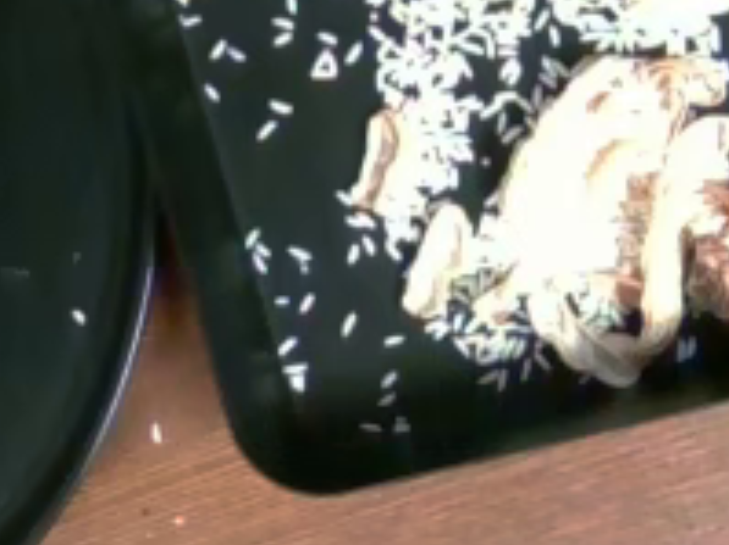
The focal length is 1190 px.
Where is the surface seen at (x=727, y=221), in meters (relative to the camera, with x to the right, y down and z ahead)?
(0.091, -0.013, 0.346)

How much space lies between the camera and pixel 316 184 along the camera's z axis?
0.368 m

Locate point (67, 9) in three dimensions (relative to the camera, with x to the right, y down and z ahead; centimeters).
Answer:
(-9.6, -8.7, 38.1)

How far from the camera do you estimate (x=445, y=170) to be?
1.186 ft

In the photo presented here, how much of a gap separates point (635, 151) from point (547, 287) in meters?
0.043

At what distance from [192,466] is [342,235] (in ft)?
0.283

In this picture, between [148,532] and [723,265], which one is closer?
[723,265]

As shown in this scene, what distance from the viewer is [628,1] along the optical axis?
0.356 metres

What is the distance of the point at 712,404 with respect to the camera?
336 millimetres

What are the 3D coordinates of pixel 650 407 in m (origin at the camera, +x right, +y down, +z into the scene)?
(0.072, 0.036, 0.342)

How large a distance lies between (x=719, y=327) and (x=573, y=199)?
5.0cm

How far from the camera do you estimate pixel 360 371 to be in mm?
364

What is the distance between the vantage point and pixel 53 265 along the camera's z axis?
37.9 centimetres

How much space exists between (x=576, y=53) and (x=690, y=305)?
0.076m

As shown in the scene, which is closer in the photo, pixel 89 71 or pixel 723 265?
pixel 723 265

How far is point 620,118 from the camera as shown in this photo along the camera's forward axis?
0.347 m

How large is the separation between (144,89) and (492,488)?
155mm

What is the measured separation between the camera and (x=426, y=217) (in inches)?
14.26

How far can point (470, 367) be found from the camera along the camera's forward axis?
0.360 m

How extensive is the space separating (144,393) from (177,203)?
64 mm
